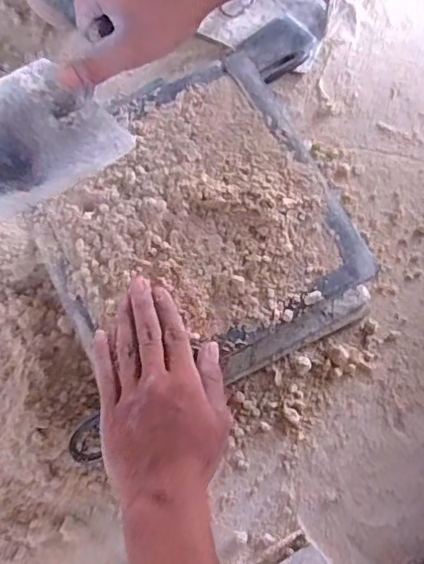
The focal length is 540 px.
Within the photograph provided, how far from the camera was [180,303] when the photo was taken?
1.422 feet

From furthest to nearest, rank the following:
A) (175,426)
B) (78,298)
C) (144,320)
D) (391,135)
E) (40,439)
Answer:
(391,135) → (40,439) → (78,298) → (144,320) → (175,426)

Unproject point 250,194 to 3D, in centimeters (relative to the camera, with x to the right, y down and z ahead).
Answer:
(3.3, -7.2, 44.4)

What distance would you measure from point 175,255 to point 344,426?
0.236 m

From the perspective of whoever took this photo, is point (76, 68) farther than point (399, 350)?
No

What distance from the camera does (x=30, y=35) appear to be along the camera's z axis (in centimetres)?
66.7

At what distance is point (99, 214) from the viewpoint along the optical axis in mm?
463

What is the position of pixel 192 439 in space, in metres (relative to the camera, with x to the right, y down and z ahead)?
(-0.013, 0.108, 0.366)

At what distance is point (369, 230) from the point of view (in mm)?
564

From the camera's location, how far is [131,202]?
1.525 feet

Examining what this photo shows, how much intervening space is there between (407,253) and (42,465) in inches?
16.46

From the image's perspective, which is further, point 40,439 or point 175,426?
point 40,439

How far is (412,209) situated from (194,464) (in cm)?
36.9

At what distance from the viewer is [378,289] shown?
1.781ft

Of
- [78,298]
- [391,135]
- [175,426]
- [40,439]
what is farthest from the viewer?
[391,135]

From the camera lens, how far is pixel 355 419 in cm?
50.9

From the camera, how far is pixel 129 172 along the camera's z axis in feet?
1.551

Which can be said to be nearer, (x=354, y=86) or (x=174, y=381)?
(x=174, y=381)

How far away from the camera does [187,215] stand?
0.452 m

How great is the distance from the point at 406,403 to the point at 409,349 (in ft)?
0.179

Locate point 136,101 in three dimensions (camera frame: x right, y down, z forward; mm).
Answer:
(-65, -158, 490)

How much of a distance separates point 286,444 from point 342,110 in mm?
372

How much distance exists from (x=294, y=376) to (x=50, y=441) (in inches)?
9.37
